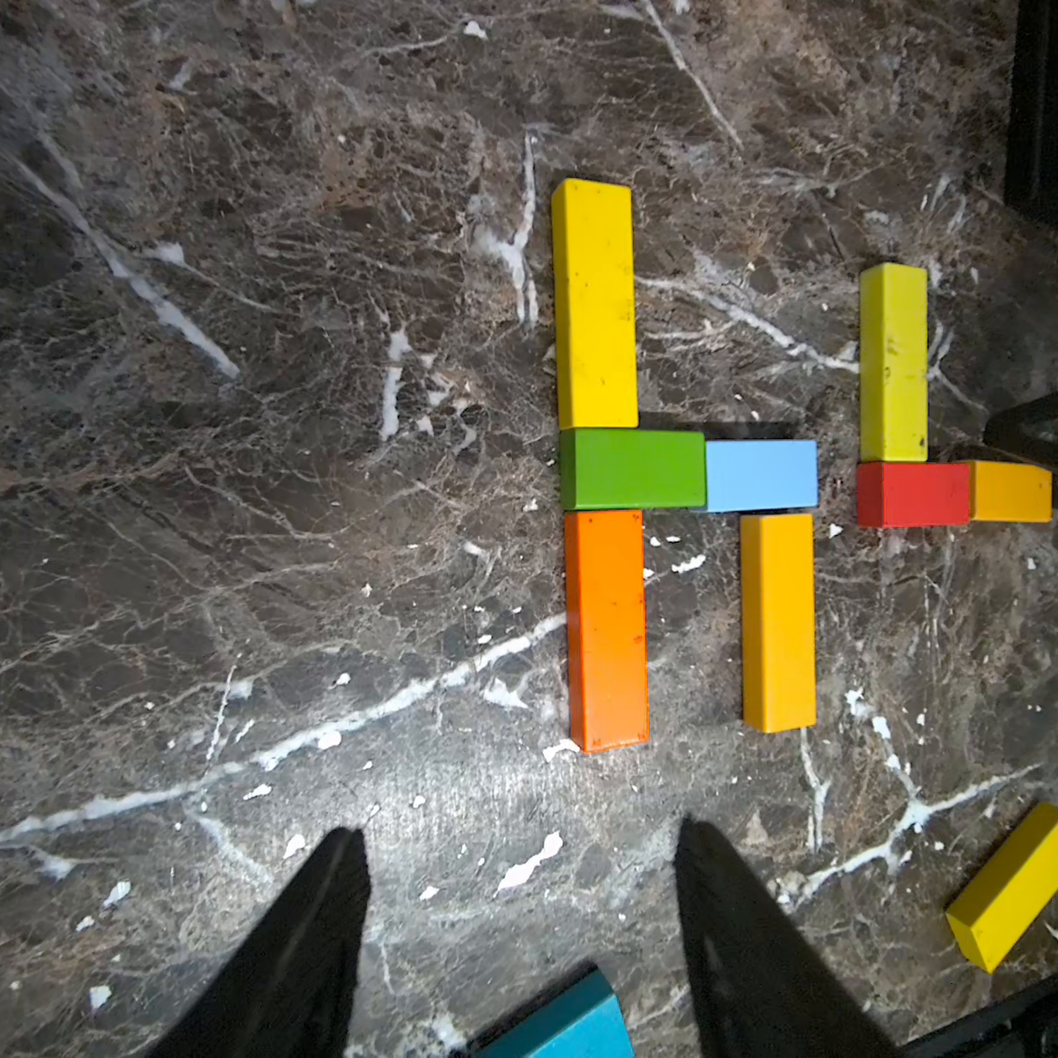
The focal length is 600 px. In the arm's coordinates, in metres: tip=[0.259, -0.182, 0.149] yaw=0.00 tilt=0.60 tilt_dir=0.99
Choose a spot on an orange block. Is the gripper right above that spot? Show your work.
Orange block: at (607, 534)
Going straight down, the gripper lands at: (386, 668)
Offset right in the image: about 0.084 m
Offset up in the image: about 0.046 m
Image right, in the arm's axes = (cos(yaw), sin(yaw)) = (cos(0.00), sin(0.00)) = (1.000, 0.000)
Image up, in the arm's axes = (-sin(yaw), cos(yaw)) = (0.000, 1.000)
Move = offset right * image right + offset up * image up = 0.084 * (1.000, 0.000) + 0.046 * (0.000, 1.000) = (0.084, 0.046) m
New position = tip + move = (0.259, -0.182) + (0.084, 0.046) = (0.343, -0.136) m
Distance to move = sqrt(0.084^2 + 0.046^2) = 0.096 m
Lined up (within 0.02 m)? 0.096 >= 0.02, so no
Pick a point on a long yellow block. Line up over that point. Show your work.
Long yellow block: at (1041, 853)
Going straight down, the gripper lands at: (386, 668)
Offset right in the image: about 0.349 m
Offset up in the image: about -0.119 m
Image right, in the arm's axes = (cos(yaw), sin(yaw)) = (cos(0.00), sin(0.00)) = (1.000, 0.000)
Image up, in the arm's axes = (-sin(yaw), cos(yaw)) = (0.000, 1.000)
Move = offset right * image right + offset up * image up = 0.349 * (1.000, 0.000) + (-0.119) * (0.000, 1.000) = (0.349, -0.119) m
New position = tip + move = (0.259, -0.182) + (0.349, -0.119) = (0.608, -0.301) m
Distance to move = sqrt(0.349^2 + (-0.119)^2) = 0.369 m
Lined up already (within 0.02 m)? 0.369 >= 0.02, so no
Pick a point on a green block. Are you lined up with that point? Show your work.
Green block: at (624, 468)
Going straight down, the gripper lands at: (386, 668)
Offset right in the image: about 0.091 m
Offset up in the image: about 0.071 m
Image right, in the arm's axes = (cos(yaw), sin(yaw)) = (cos(0.00), sin(0.00)) = (1.000, 0.000)
Image up, in the arm's axes = (-sin(yaw), cos(yaw)) = (0.000, 1.000)
Move = offset right * image right + offset up * image up = 0.091 * (1.000, 0.000) + 0.071 * (0.000, 1.000) = (0.091, 0.071) m
New position = tip + move = (0.259, -0.182) + (0.091, 0.071) = (0.350, -0.111) m
Distance to move = sqrt(0.091^2 + 0.071^2) = 0.115 m
Lined up (within 0.02 m)? 0.115 >= 0.02, so no
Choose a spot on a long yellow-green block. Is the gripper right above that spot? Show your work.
Long yellow-green block: at (894, 284)
Going straight down, the gripper lands at: (386, 668)
Offset right in the image: about 0.239 m
Offset up in the image: about 0.158 m
Image right, in the arm's axes = (cos(yaw), sin(yaw)) = (cos(0.00), sin(0.00)) = (1.000, 0.000)
Image up, in the arm's axes = (-sin(yaw), cos(yaw)) = (0.000, 1.000)
Move = offset right * image right + offset up * image up = 0.239 * (1.000, 0.000) + 0.158 * (0.000, 1.000) = (0.239, 0.158) m
New position = tip + move = (0.259, -0.182) + (0.239, 0.158) = (0.498, -0.024) m
Distance to move = sqrt(0.239^2 + 0.158^2) = 0.287 m
Lined up (within 0.02 m)? 0.287 >= 0.02, so no
